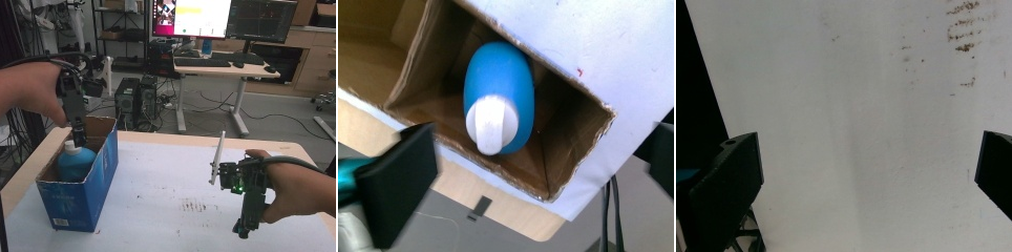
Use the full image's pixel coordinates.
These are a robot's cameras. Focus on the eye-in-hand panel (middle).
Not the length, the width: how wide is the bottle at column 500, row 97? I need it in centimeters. Probably around 5.0cm.
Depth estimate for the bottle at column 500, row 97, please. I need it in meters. Around 0.144m.
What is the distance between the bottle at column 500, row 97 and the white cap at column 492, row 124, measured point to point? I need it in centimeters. About 2.1cm.
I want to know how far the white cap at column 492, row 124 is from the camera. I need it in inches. I'd say 5.3in.
